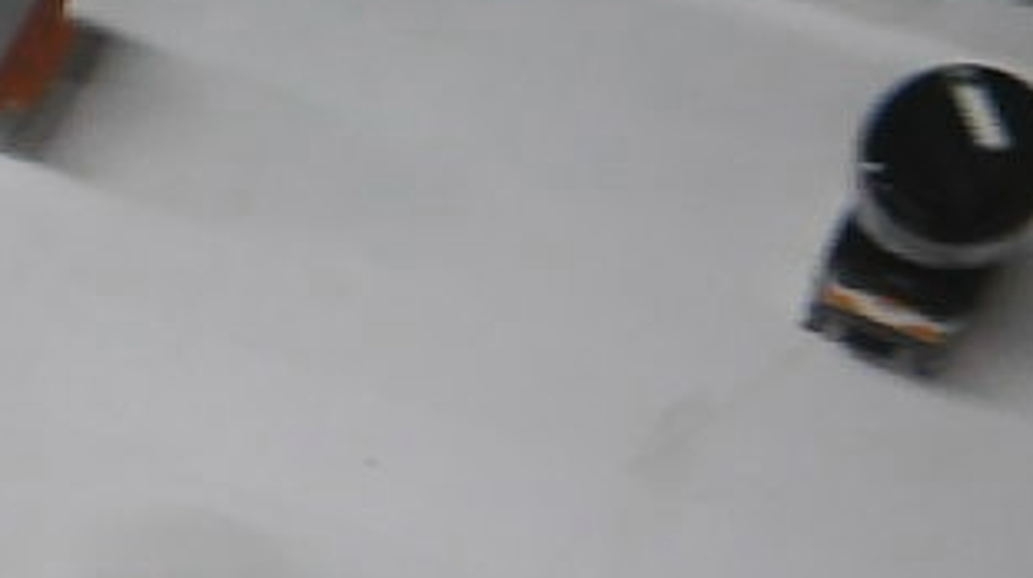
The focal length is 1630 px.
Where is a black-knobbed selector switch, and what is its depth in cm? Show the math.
Position in the image: (964, 154)
Endpoints: (858, 175), (1013, 252)
Size in the image = sqrt((1013 - 858)^2 + (252 - 175)^2) = 173 px
True size ≈ 3.0 cm
Distance = focal length * true size / size in the image = 1630 * 3.0 / 173 = 28.3 cm
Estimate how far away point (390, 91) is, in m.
0.378
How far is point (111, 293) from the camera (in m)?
0.370
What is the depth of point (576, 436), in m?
0.346
